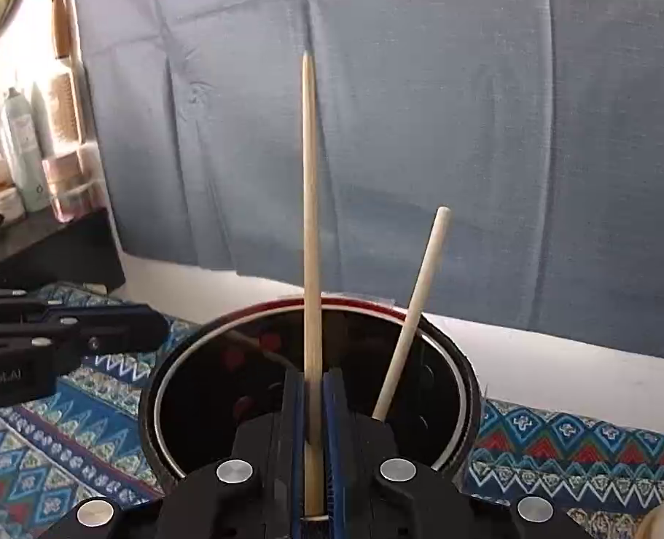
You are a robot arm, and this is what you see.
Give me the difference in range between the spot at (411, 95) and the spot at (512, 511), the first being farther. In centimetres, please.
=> Around 28.2 cm, I think.
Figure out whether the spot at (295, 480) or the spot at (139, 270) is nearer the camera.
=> The closer one is the spot at (295, 480).
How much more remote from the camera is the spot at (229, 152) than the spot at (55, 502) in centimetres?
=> 21.8 cm more distance.
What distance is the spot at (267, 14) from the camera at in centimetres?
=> Estimated at 37.1 cm.
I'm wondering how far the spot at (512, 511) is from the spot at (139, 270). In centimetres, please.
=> 66.3 cm or so.
